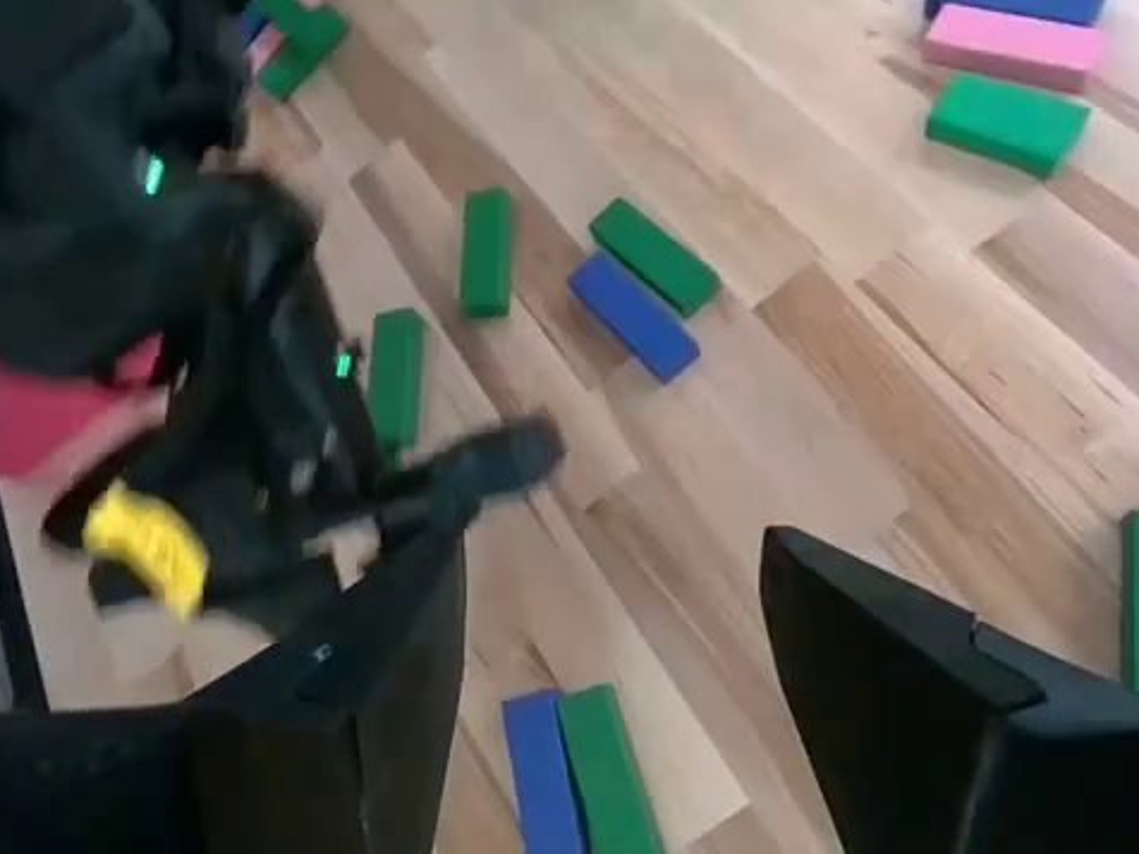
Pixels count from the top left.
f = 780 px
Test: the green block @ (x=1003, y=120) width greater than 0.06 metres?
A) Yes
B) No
B) No
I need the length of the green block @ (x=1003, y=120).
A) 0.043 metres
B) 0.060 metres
B) 0.060 metres
